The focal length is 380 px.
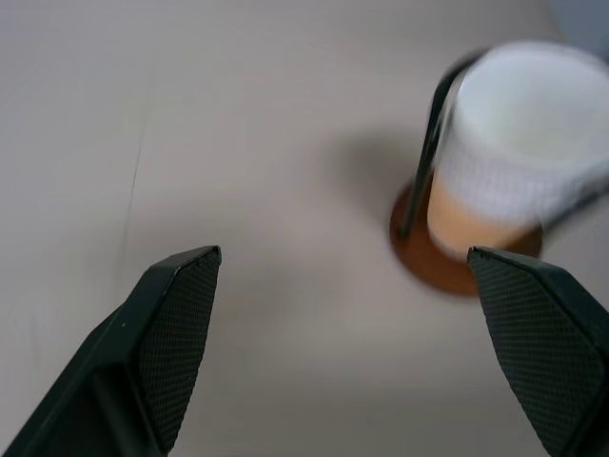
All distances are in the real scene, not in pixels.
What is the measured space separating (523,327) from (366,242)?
194 millimetres

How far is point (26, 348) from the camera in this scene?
0.26m

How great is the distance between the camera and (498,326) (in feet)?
0.29

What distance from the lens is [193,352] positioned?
8.1 centimetres

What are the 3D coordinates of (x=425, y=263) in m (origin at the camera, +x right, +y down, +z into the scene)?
(0.083, 0.023, 0.258)

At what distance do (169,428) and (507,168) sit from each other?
0.504ft

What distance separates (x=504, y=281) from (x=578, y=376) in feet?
0.09

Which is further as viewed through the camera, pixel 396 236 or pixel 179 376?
pixel 396 236

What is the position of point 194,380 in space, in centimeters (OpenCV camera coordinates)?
(-2.4, 3.3, 8.3)

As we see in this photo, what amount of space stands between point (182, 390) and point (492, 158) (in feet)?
0.48

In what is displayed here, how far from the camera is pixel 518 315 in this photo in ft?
0.26

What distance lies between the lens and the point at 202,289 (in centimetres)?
9.0

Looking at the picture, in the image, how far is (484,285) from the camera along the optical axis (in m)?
0.10

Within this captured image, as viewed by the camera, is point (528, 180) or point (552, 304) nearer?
point (552, 304)

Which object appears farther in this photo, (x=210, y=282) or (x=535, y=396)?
(x=210, y=282)

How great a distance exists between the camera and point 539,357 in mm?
73

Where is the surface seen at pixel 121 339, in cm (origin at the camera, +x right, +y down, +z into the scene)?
(-3.0, 1.8, 6.1)

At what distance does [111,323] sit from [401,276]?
8.62 inches

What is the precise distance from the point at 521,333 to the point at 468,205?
12.5cm

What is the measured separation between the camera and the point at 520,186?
16.0cm

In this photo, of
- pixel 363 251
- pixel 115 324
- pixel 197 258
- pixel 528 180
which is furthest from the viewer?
pixel 363 251

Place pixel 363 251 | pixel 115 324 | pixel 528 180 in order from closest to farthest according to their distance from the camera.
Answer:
pixel 115 324
pixel 528 180
pixel 363 251

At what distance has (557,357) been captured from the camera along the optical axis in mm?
68
